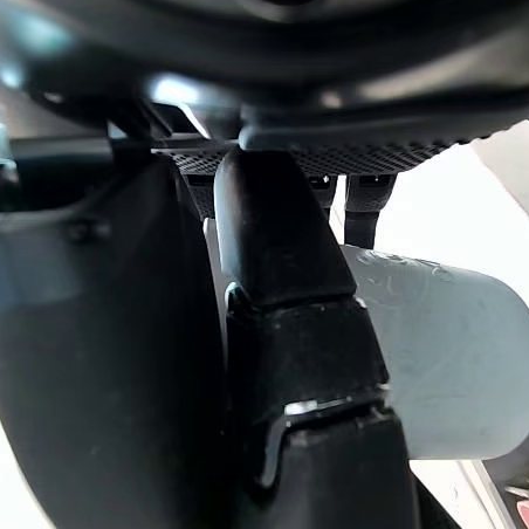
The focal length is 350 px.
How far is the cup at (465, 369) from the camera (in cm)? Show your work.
Physical span: about 5.7 cm
Edges: (431, 262), (494, 456)
Span in the image = sqrt((494 - 431)^2 + (456 - 262)^2) = 204 px
Distance from the camera = focal length * physical span / span in the image = 350 * 5.7 / 204 = 9.8 cm
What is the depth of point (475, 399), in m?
0.094
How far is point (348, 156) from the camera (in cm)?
7.8
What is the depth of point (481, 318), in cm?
10.0
